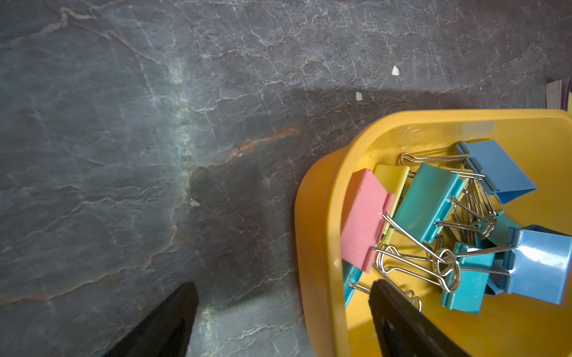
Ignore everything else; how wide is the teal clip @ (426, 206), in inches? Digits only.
1.5
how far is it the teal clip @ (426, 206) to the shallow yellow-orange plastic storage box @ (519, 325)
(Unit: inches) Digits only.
5.4
